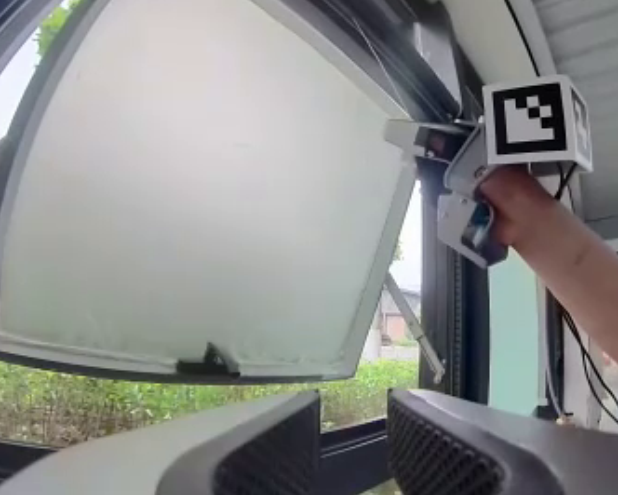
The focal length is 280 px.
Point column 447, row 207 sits 234 millimeters from the camera.
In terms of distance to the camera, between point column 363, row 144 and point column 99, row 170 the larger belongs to point column 363, row 144.
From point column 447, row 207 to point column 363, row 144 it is 498 millimeters.
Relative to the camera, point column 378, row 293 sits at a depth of 727 millimeters.
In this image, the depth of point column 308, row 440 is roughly 95 millimeters.
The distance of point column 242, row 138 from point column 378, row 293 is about 500 millimeters.
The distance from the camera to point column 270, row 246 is 584 millimeters.
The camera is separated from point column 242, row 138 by 518 millimeters.
